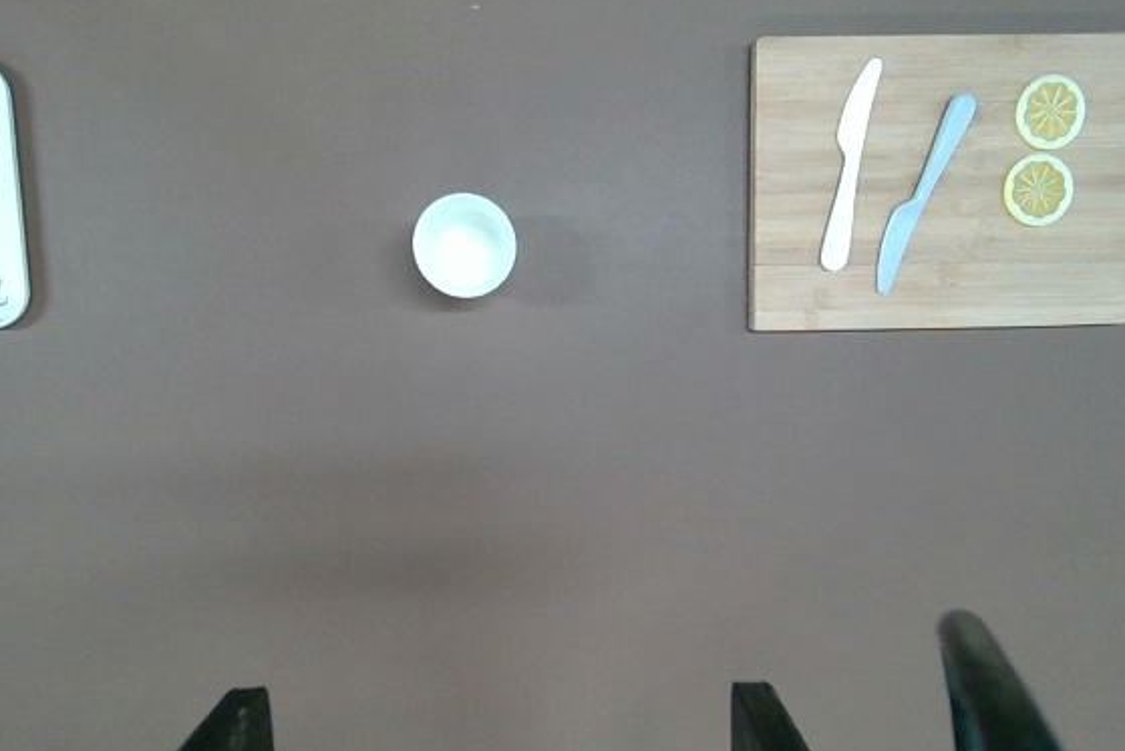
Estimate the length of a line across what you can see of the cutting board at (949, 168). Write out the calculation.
True span: about 24.0 cm
Opposite edges: (948, 37), (951, 327)
Apparent span = sqrt((951 - 948)^2 + (327 - 37)^2) = 290 px
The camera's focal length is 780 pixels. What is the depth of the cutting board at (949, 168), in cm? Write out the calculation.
Distance = focal length * true span / apparent span = 780 * 24.0 / 290 = 64.6 cm
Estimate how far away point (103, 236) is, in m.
0.649
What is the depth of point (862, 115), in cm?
64.3
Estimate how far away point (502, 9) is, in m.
0.635
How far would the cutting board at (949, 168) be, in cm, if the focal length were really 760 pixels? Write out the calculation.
Distance = focal length * true span / apparent span = 760 * 24.0 / 290 = 62.9 cm
